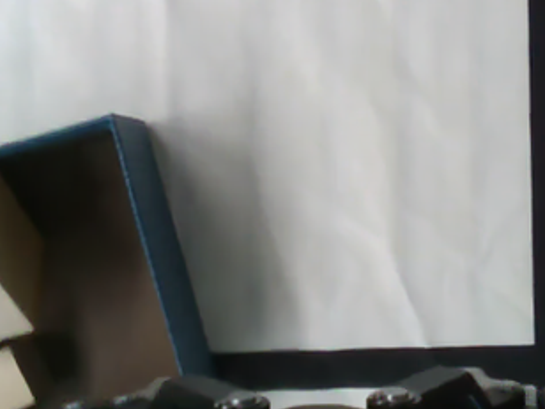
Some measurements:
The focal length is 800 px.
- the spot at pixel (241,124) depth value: 16.5 in
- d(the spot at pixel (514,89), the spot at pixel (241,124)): 5.7 in
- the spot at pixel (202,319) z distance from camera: 16.8 in
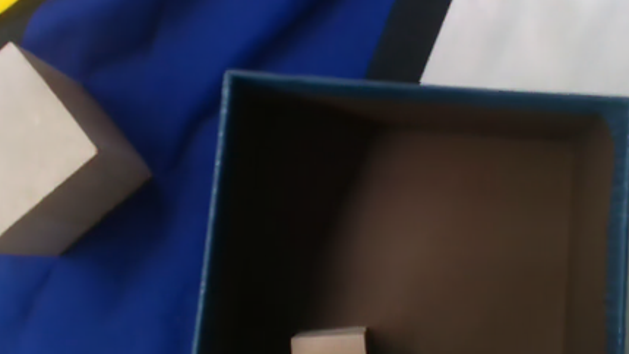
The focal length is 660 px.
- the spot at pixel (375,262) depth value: 11.5 in
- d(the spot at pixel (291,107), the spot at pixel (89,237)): 4.5 in
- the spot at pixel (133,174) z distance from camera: 11.6 in
